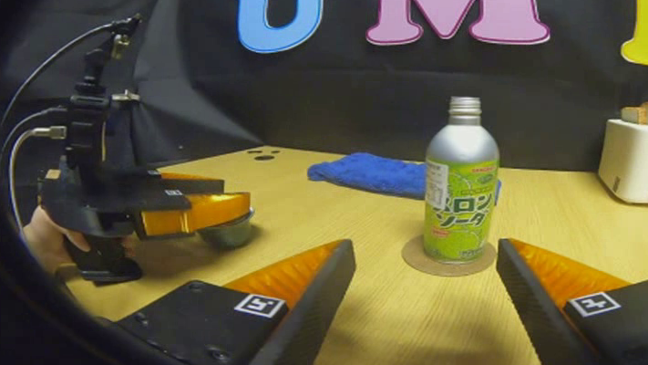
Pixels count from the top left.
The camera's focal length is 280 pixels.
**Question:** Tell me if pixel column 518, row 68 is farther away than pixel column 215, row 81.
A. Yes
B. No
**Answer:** B

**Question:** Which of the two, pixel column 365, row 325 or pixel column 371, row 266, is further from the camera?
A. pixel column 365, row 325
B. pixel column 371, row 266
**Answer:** B

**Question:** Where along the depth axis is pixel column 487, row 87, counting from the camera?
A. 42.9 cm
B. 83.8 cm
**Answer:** A

